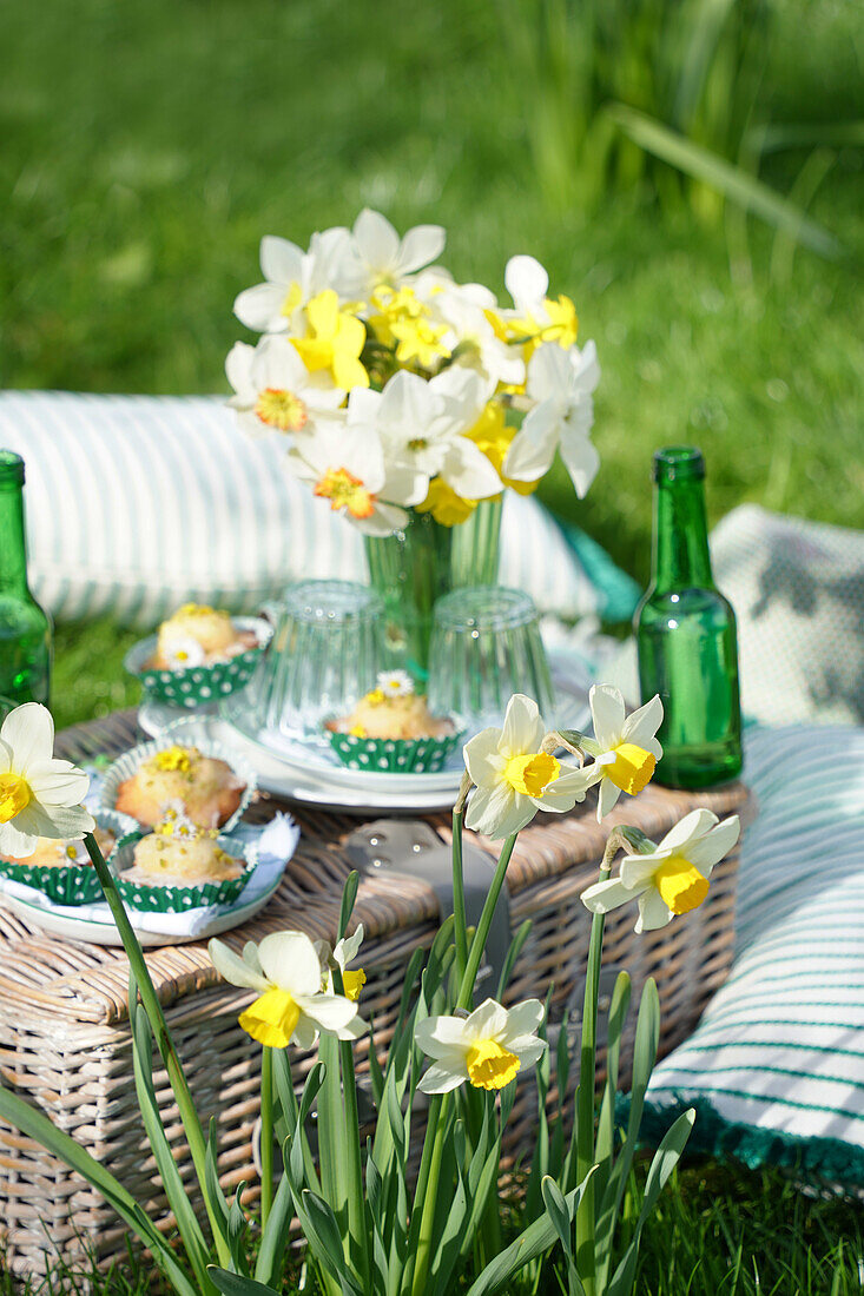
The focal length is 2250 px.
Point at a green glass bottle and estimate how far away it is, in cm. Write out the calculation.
Pixel: (687, 633)
Endpoints: (672, 449), (700, 786)
Span in the image = sqrt((700 - 672)^2 + (786 - 449)^2) = 338 px
Physical span ≈ 21.6 cm
Depth = focal length * physical span / span in the image = 2250 * 21.6 / 338 = 143.8 cm
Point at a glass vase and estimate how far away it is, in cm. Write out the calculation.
Pixel: (429, 575)
Endpoints: (386, 666), (499, 496)
Span in the image = sqrt((499 - 386)^2 + (666 - 496)^2) = 204 px
Physical span ≈ 13.4 cm
Depth = focal length * physical span / span in the image = 2250 * 13.4 / 204 = 147.8 cm
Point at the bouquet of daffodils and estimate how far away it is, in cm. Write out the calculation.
Pixel: (410, 376)
Endpoints: (239, 319), (589, 430)
Span in the image = sqrt((589 - 239)^2 + (430 - 319)^2) = 367 px
Physical span ≈ 22.3 cm
Depth = focal length * physical span / span in the image = 2250 * 22.3 / 367 = 136.7 cm
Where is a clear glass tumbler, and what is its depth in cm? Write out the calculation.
Pixel: (318, 656)
Endpoints: (272, 736), (358, 584)
Span in the image = sqrt((358 - 272)^2 + (736 - 584)^2) = 175 px
Physical span ≈ 11.5 cm
Depth = focal length * physical span / span in the image = 2250 * 11.5 / 175 = 147.9 cm
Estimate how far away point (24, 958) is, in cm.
129.8
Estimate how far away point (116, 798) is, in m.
1.384
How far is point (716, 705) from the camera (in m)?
1.441
